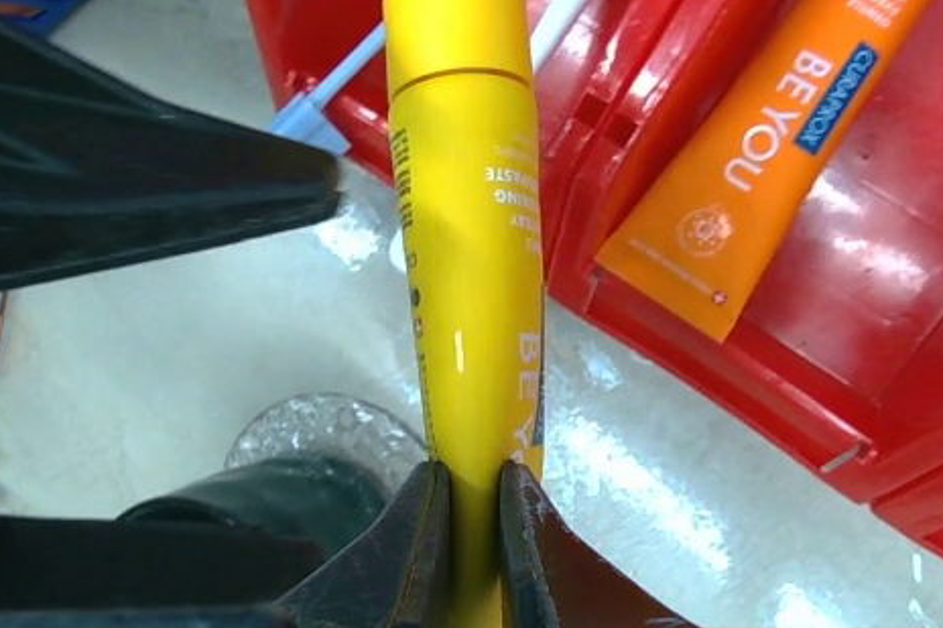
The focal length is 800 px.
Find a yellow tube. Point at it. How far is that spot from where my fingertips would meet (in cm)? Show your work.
Where the fingertips would meet: at (476, 476), depth ~ 14.9 cm
Yellow tube: at (464, 133), depth ~ 14.2 cm
Ahead = object depth - fingertip depth = 14.2 - 14.9 = -0.7 cm
Right of the fingertips ~ -0.2 cm
Down from the fingertips ~ -6.2 cm
Straight-line distance = sqrt(ahead**2 + right**2 + down**2) = sqrt((-0.7)**2 + (-0.2)**2 + (-6.2)**2) = 6.2 cm
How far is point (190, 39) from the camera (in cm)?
33.4
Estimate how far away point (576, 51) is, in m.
0.276
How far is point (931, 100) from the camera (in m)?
0.244
